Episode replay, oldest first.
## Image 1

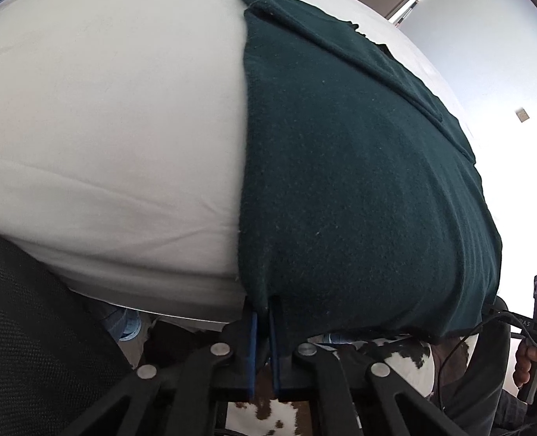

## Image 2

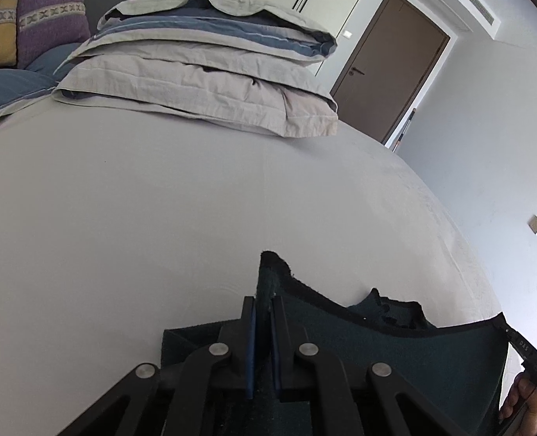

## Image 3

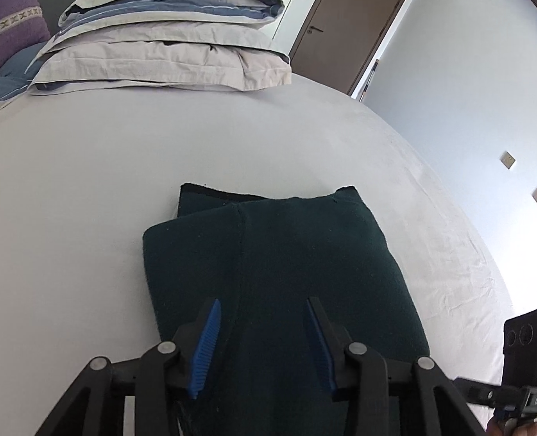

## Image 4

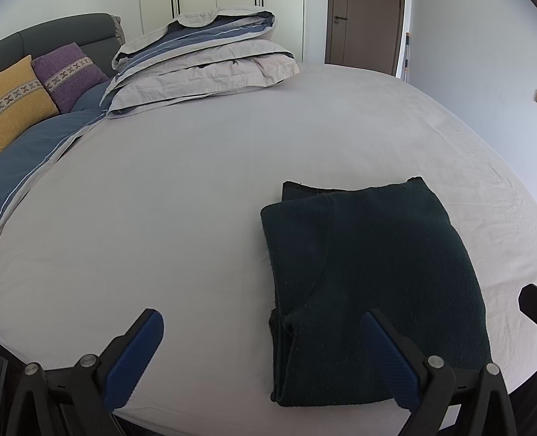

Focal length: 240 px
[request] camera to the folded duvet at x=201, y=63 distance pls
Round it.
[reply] approx. 68cm
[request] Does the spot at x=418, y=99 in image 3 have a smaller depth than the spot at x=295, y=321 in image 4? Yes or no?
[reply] no
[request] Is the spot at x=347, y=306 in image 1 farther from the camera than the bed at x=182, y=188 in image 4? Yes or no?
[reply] no
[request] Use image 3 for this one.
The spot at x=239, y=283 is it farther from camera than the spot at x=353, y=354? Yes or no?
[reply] yes
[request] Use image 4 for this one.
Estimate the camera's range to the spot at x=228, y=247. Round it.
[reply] approx. 27cm
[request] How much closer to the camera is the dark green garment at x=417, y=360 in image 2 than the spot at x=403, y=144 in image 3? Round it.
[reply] 66cm
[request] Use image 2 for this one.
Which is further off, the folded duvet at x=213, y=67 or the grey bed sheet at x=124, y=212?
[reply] the folded duvet
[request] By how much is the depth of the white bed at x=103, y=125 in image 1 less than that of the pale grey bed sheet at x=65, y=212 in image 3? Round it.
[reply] 7cm
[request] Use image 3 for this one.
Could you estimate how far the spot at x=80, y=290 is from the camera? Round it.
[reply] approx. 13cm
